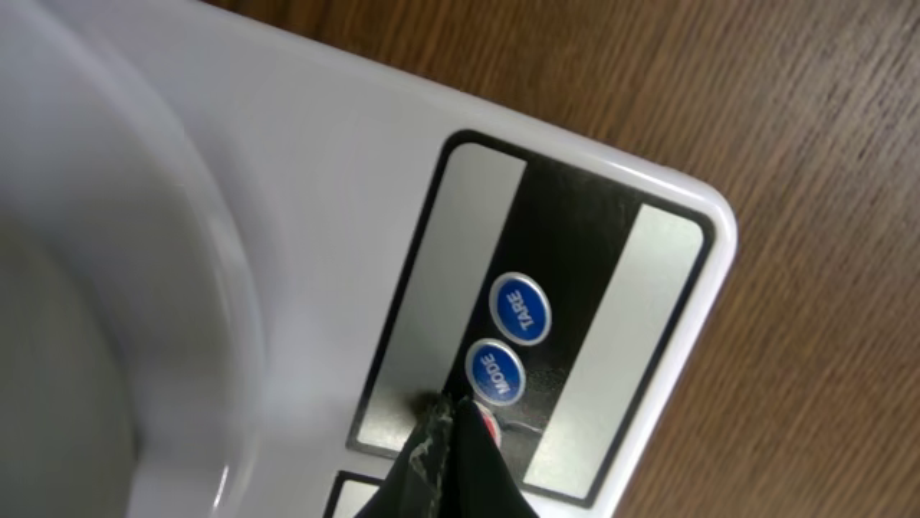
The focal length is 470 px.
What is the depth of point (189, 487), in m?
0.085
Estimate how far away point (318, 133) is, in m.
0.084
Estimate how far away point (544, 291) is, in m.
0.091
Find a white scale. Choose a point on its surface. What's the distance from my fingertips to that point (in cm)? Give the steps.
Where the fingertips would meet: pixel (456, 425), depth ≈ 9.5 cm
White scale: pixel (404, 236), depth ≈ 8.8 cm
Forward = object depth − fingertip depth = 8.8 − 9.5 = -0.7 cm
Right of the fingertips ≈ -1.0 cm
Down from the fingertips ≈ -3.8 cm
Total distance = √(forward² + right² + down²) = √((-0.7)² + (-1.0)² + (-3.8)²) = 4.0 cm
